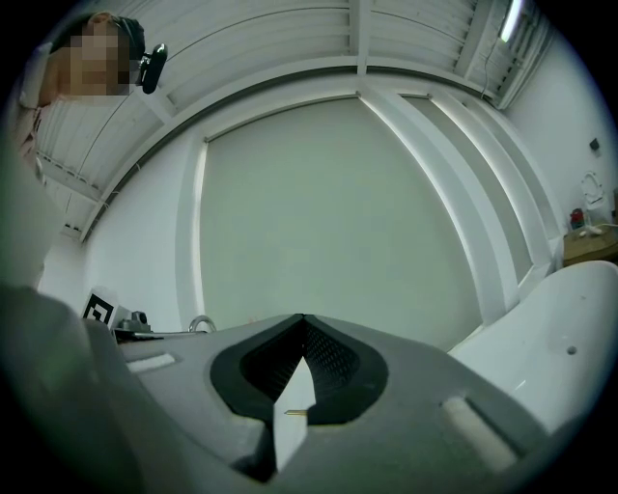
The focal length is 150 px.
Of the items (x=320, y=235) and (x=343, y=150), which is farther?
(x=343, y=150)

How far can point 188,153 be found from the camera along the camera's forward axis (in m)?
0.82

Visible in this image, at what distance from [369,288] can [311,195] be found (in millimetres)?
555

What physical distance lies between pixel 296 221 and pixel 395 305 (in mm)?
629

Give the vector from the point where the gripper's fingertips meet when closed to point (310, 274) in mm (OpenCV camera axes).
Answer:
(15, 78, 564)

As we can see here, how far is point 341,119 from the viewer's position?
907 mm

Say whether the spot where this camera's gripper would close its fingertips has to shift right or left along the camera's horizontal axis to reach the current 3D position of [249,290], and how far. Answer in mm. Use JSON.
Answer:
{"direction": "left", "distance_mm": 291}

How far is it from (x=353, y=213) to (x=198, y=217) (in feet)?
3.25

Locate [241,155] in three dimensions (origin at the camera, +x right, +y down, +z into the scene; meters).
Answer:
(-0.499, -0.678, 0.933)

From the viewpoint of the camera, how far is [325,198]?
2.475 feet

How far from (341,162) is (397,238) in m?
0.55

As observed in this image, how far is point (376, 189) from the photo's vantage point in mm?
730

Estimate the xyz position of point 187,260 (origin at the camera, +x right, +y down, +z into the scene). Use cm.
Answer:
(-69.2, 8.4, 69.5)

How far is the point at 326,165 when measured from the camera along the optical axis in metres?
0.81

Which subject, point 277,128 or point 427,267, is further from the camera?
point 277,128

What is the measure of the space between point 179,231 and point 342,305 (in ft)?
3.16

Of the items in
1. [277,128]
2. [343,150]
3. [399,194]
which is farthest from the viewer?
[277,128]

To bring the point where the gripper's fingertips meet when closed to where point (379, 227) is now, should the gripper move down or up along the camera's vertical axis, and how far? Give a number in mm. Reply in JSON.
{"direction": "up", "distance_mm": 148}

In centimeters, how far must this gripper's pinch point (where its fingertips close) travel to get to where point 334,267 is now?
57.3

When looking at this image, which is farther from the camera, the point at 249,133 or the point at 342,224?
the point at 249,133

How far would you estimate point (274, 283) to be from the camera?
2.241 feet

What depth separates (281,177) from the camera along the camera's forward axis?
2.714 ft

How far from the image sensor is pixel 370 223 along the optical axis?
0.69m

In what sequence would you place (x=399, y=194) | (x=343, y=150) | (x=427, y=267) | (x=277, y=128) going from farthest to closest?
(x=277, y=128) → (x=343, y=150) → (x=399, y=194) → (x=427, y=267)

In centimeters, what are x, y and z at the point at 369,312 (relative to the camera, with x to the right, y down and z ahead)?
(27.2, 29.6, 59.5)

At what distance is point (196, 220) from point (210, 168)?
47.4cm

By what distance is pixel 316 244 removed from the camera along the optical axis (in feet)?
2.30
